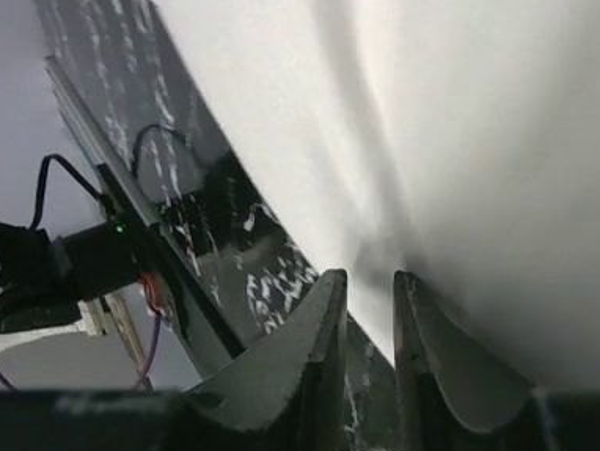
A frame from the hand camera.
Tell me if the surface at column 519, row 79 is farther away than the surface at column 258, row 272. No.
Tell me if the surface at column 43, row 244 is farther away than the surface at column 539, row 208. Yes.
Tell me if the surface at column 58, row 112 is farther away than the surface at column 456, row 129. Yes.
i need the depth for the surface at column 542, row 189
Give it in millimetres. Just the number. 107
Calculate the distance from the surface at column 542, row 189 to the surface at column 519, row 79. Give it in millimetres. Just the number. 20
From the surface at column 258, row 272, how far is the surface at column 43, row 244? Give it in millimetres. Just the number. 312
